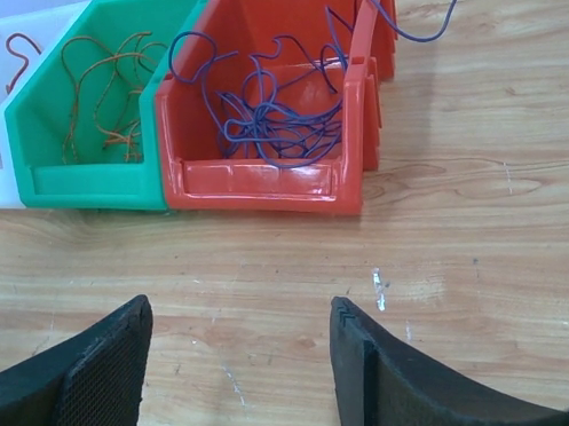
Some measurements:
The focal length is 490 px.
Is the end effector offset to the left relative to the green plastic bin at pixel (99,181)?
Nope.
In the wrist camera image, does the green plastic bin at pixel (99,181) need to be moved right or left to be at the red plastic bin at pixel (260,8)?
Right.
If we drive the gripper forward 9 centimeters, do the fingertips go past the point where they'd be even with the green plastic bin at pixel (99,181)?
Nope.
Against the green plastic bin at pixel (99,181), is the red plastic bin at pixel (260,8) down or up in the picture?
Up.
